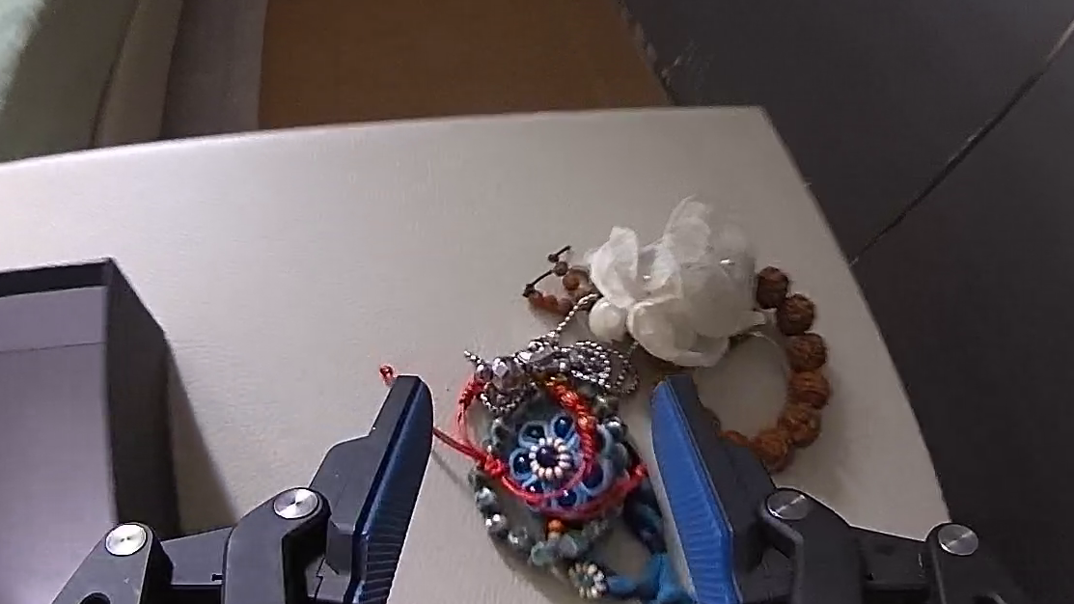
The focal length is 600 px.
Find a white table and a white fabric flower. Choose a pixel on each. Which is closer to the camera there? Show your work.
White table: pixel (342, 242), depth ~ 23.2 cm
White fabric flower: pixel (674, 286), depth ~ 20.6 cm
Depths: 20.6 < 23.2
Answer: white fabric flower
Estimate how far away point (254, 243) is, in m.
0.22
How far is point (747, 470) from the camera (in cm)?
8.2
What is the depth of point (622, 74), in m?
1.01
